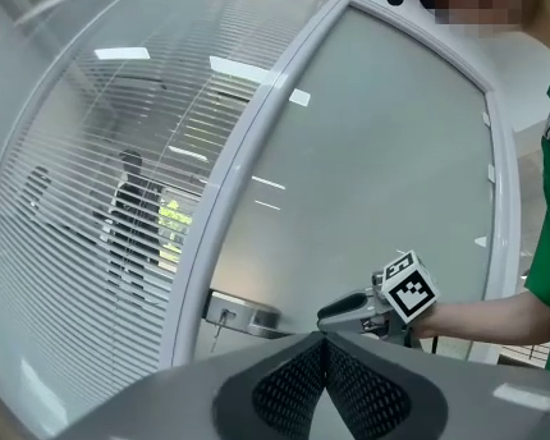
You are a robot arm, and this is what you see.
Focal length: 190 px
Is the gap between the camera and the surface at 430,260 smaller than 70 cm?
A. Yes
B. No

A

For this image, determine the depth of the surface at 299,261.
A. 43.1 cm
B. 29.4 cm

A

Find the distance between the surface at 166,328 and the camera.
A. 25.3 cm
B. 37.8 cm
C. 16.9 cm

B

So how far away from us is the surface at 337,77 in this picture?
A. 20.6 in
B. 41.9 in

A

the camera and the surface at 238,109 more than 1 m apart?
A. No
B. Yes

A

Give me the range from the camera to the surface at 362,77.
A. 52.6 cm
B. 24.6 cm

A

